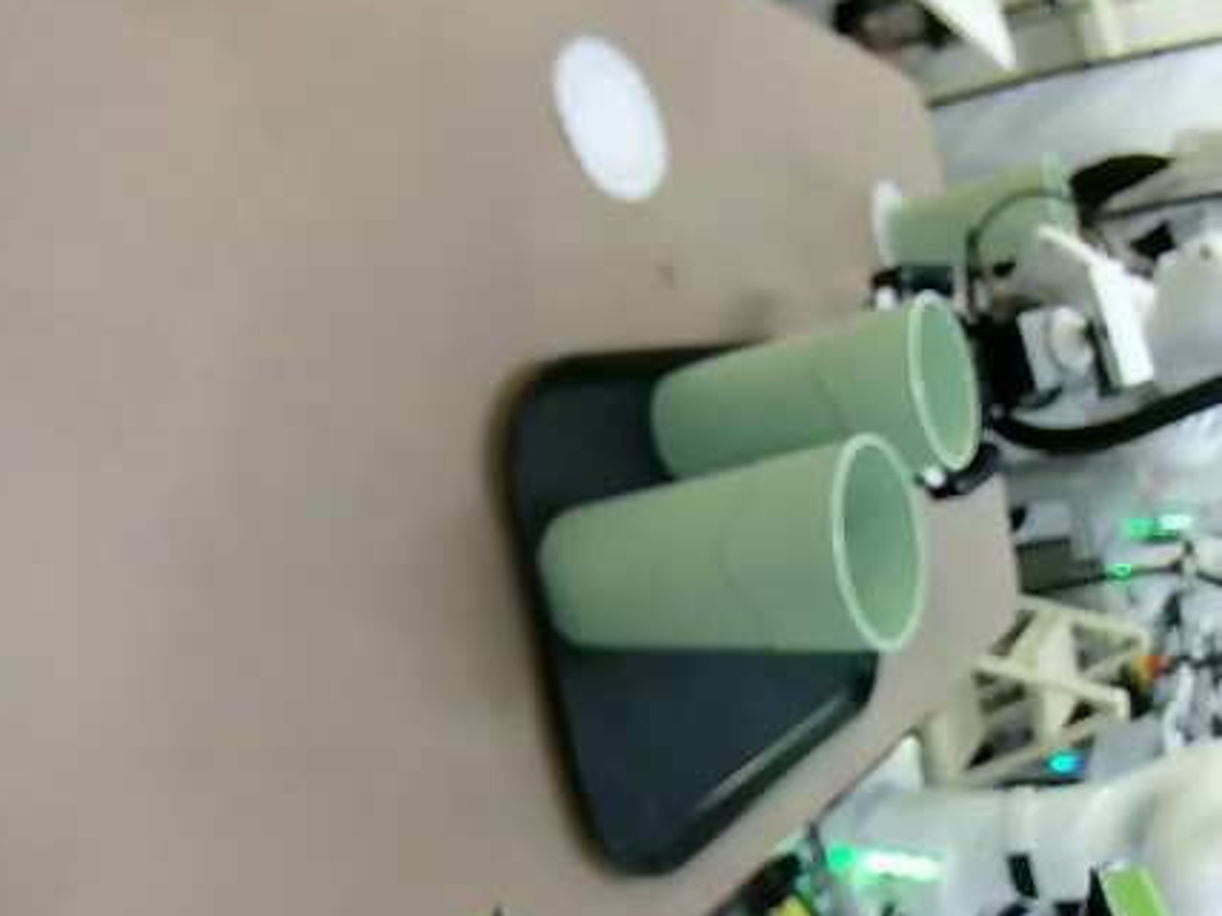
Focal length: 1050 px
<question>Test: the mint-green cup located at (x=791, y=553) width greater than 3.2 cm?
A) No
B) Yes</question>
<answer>B) Yes</answer>
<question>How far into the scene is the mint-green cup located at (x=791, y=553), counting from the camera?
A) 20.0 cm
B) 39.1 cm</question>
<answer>B) 39.1 cm</answer>
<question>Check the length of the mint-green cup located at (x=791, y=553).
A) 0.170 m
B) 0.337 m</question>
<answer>A) 0.170 m</answer>
